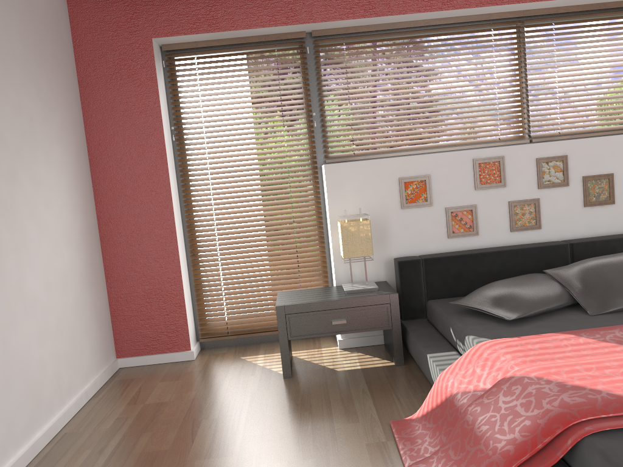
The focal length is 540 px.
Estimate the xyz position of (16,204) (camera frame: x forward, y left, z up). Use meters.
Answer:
(2.53, 1.38, 0.14)

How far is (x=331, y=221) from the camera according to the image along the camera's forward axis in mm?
3458

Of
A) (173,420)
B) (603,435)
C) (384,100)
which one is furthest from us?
(384,100)

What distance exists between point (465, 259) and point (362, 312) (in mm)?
760

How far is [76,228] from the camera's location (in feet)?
10.4

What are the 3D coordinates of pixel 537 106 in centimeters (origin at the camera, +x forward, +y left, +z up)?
(377, -158, 89)

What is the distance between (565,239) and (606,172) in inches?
19.7

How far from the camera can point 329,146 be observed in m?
3.68

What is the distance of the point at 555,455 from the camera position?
60.7 inches

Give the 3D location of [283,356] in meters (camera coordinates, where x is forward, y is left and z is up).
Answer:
(3.07, 0.16, -0.70)

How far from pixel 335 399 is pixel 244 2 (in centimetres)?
246

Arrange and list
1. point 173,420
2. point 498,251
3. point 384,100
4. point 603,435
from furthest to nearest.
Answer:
point 384,100 → point 498,251 → point 173,420 → point 603,435

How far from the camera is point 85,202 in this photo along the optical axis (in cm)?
335

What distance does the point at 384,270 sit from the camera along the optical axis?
11.5ft

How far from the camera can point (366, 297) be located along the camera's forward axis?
3057mm

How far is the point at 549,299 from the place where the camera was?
276 centimetres

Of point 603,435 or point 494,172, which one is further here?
point 494,172

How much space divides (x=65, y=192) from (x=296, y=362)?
1689 millimetres

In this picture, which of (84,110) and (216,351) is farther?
(216,351)

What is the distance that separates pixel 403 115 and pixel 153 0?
1787 mm

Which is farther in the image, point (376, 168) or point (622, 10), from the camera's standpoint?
point (622, 10)

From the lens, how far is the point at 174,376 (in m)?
3.31

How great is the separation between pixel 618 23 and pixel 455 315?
241 cm
